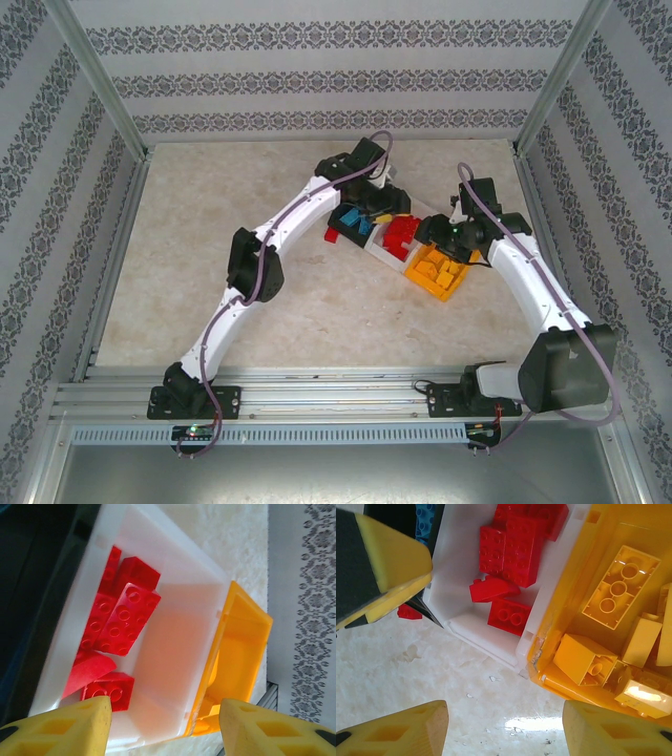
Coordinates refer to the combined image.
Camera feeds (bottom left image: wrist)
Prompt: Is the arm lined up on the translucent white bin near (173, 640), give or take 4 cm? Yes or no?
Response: Yes

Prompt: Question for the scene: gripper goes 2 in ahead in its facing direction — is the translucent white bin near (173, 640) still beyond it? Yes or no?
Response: Yes

